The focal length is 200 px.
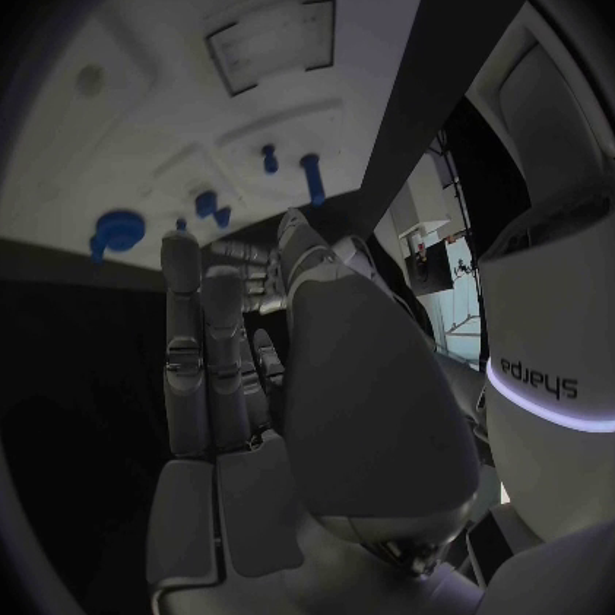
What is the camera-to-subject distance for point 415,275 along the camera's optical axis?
1.570m

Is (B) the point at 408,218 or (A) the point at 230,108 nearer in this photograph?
(A) the point at 230,108

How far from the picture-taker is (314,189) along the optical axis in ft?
0.608

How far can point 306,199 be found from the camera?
28.2 cm

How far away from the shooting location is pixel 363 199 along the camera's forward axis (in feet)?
1.097

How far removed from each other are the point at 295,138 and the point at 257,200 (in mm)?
104

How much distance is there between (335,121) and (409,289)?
57.43 inches

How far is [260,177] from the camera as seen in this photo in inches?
7.90

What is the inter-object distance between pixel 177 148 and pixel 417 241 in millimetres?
1751

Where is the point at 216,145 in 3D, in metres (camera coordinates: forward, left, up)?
(0.141, 0.081, 0.115)

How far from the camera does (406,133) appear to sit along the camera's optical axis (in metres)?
0.185

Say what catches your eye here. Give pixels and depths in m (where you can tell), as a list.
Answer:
- knob (117, 231)
- board (132, 157)
- pegs (310, 176): 0.186 m

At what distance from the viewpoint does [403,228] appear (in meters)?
1.419

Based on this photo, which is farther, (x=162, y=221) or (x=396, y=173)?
(x=396, y=173)

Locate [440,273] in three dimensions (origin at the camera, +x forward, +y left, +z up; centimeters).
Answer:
(139.1, -109.8, 23.1)

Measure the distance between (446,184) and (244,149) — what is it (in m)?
2.786

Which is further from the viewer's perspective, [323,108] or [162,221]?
[162,221]

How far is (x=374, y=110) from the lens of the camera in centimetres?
14.8
